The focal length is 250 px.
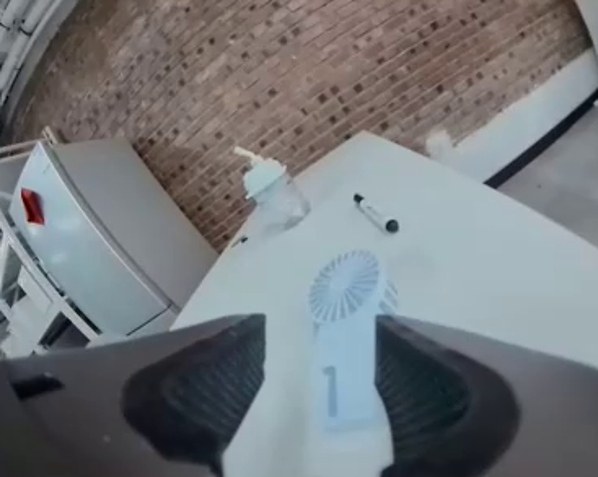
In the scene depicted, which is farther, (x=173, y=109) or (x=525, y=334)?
(x=173, y=109)

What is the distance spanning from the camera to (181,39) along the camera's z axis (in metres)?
1.040

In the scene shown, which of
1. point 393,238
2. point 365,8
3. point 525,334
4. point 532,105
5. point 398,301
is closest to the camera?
point 525,334

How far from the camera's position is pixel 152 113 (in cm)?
123.6

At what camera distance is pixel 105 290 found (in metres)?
0.987

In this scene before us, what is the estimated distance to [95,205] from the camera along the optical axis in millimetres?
890

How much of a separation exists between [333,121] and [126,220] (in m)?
1.127

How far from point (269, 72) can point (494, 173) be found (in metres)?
1.476

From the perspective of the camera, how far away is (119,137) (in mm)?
1194

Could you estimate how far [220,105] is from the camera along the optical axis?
3.929 ft

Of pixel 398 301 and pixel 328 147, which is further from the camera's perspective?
pixel 328 147

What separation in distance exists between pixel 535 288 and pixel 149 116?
1708 mm

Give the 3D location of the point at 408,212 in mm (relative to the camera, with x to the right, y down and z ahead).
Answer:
(139, -31, 296)

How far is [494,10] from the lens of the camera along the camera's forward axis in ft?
2.601

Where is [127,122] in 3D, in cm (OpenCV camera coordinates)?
(-107.6, -67.0, 126.9)

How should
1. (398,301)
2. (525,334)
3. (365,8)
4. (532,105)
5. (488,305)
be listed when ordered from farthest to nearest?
(532,105) → (365,8) → (398,301) → (488,305) → (525,334)

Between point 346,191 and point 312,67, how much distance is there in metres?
0.953

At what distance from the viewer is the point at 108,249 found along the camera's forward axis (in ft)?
2.912

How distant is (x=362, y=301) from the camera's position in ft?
0.590

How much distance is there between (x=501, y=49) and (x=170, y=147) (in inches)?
81.12

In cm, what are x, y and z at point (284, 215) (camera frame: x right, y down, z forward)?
(-3.3, -5.0, 55.1)

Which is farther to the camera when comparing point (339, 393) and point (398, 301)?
point (398, 301)

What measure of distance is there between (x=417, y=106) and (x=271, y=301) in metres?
1.294
